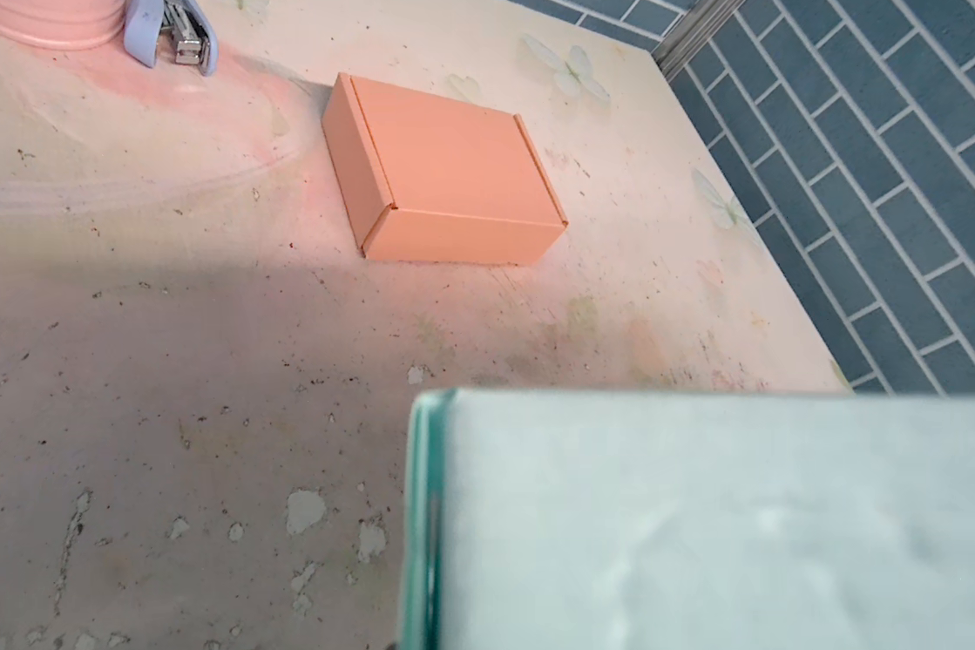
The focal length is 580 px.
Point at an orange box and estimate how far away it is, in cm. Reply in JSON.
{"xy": [443, 181], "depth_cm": 37.1}
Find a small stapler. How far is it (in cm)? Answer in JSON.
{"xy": [165, 10], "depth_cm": 34.5}
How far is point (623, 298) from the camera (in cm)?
49.3
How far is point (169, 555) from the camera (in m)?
0.240
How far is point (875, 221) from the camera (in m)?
0.677
